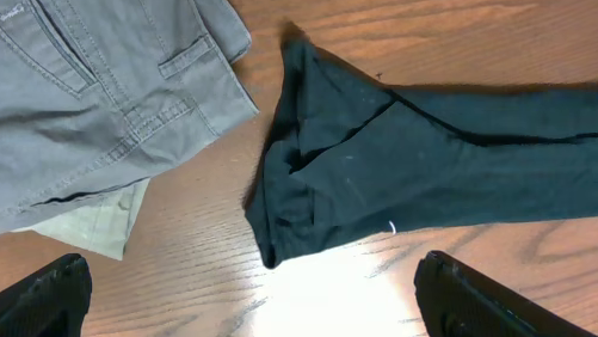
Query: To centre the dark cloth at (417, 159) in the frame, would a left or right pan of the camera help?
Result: right
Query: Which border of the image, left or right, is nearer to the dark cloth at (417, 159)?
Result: right
